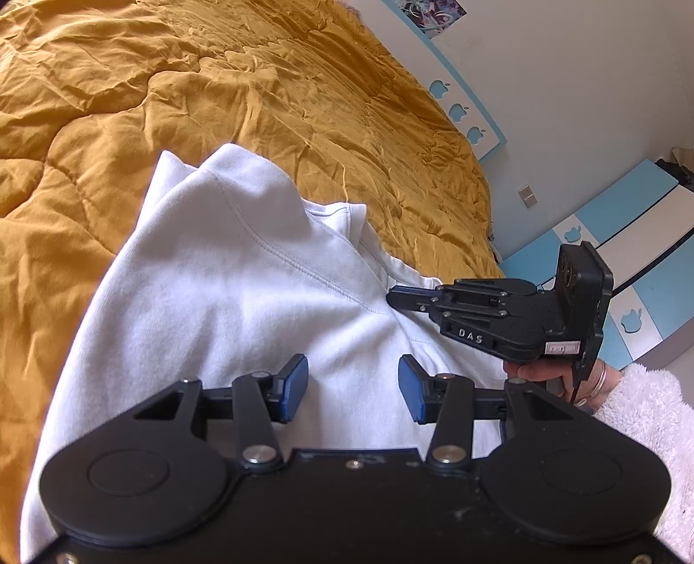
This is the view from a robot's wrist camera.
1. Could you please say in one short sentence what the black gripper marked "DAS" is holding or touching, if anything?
It is touching a white garment.
2. What's the as-the-crow-flies distance from the white T-shirt at <226, 282> to the headboard at <469, 112>?
184.9 cm
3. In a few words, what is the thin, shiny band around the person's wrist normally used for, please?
Wearing as jewellery
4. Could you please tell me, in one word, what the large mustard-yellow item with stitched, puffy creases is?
Quilt
